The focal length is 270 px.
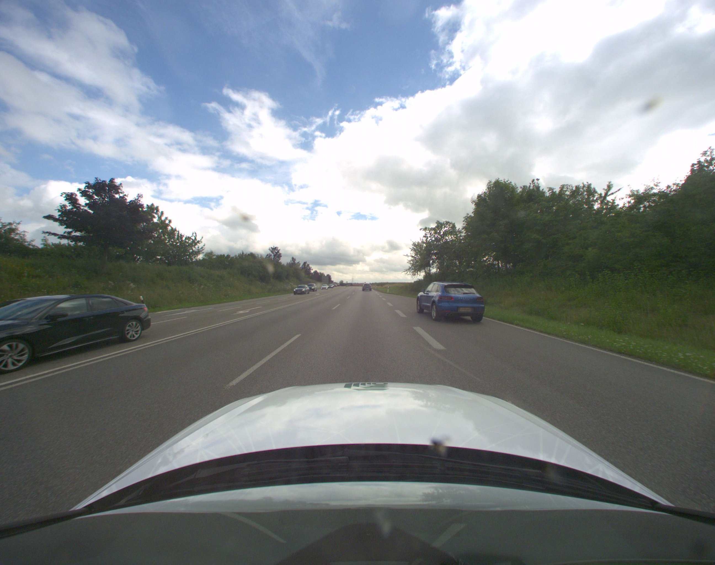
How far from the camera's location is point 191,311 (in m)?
17.3

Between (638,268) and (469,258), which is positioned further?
(469,258)

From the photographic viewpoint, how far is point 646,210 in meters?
14.2

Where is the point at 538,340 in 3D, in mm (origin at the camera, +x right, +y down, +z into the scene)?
(4709, 1571, 7156)

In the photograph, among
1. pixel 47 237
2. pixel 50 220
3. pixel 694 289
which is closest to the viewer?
pixel 694 289

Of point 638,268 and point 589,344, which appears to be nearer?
point 589,344

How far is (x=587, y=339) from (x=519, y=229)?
1795 cm

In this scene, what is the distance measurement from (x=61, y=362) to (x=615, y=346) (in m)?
12.3

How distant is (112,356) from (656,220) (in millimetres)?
21575

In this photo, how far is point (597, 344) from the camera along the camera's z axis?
6677 millimetres

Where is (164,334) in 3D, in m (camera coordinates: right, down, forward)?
(-6.41, 1.71, 8.66)

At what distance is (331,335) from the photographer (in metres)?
7.82

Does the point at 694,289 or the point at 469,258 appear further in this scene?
the point at 469,258

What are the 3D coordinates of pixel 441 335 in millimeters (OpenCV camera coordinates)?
(2290, 1552, 7723)

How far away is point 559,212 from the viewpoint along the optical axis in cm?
1939

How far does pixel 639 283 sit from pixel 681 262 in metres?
1.98

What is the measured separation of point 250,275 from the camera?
46093 millimetres

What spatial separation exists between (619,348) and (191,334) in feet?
38.0

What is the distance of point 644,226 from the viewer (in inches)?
531

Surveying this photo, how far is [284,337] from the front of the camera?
25.1ft

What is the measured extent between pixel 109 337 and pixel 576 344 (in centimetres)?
1207

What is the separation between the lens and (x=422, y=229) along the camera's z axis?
37406 millimetres

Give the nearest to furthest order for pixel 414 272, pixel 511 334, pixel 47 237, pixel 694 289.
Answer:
pixel 511 334 < pixel 694 289 < pixel 47 237 < pixel 414 272
